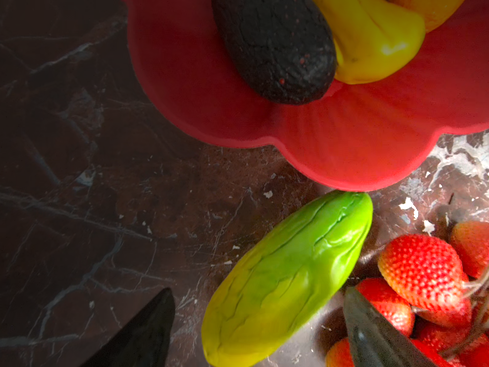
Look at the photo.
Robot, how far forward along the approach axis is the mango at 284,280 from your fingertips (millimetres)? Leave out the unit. 11
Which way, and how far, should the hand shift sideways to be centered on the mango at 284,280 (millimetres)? right: 14
